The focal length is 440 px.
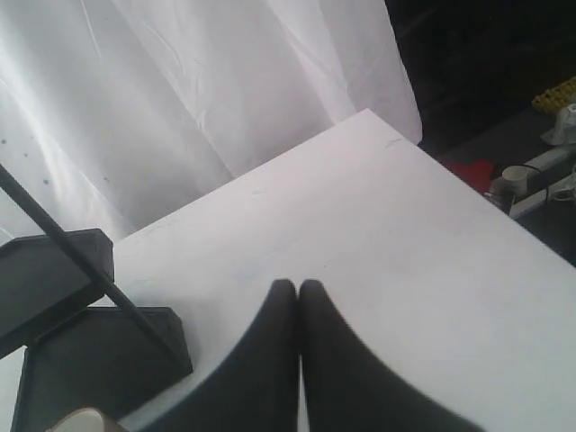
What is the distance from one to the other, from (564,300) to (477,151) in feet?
4.414

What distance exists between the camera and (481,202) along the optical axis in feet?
1.843

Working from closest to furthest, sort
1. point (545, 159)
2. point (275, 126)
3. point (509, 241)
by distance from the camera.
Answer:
1. point (509, 241)
2. point (275, 126)
3. point (545, 159)

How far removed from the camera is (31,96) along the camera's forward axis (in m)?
0.689

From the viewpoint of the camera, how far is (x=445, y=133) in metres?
1.804

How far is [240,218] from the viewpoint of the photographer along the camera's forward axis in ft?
2.471

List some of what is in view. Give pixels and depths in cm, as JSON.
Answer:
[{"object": "rack", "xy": [91, 361], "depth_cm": 54.1}]

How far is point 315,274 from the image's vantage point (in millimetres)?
577

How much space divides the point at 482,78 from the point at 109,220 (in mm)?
1534

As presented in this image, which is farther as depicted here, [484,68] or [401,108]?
[484,68]

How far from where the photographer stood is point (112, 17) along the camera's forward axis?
0.667m

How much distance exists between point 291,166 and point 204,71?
0.738ft

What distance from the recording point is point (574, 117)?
1.346 m

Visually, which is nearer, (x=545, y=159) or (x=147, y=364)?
(x=147, y=364)

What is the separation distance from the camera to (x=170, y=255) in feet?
2.460

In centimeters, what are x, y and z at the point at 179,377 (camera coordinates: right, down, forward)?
(-12.6, 21.4, 52.7)

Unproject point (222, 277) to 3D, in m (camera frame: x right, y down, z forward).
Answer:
(-0.093, 0.119, 0.648)

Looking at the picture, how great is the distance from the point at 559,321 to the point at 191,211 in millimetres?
612
